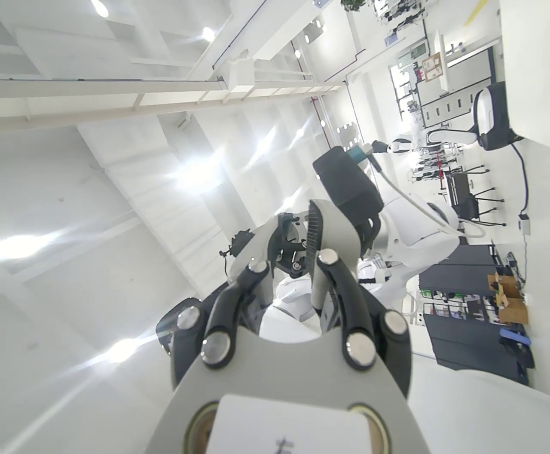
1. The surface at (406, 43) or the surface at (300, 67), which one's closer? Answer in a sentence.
The surface at (406, 43) sits closer.
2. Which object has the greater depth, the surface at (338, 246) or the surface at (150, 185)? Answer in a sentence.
My answer is the surface at (150, 185).
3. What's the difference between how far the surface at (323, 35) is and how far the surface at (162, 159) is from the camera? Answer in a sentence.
My estimate is 1.07 m.
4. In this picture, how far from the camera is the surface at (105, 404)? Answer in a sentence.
That's 3.42 m.
